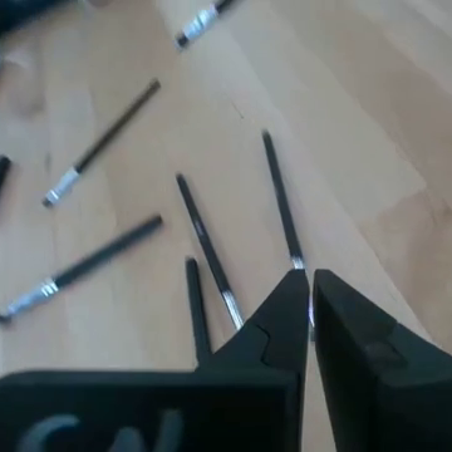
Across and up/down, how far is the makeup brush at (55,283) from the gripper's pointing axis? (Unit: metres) left: 0.158 m, down: 0.075 m
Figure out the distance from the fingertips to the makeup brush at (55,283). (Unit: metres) about 0.227 m
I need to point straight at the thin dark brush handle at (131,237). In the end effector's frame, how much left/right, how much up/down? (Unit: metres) left: 0.108 m, down: 0.047 m
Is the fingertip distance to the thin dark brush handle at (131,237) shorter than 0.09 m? no
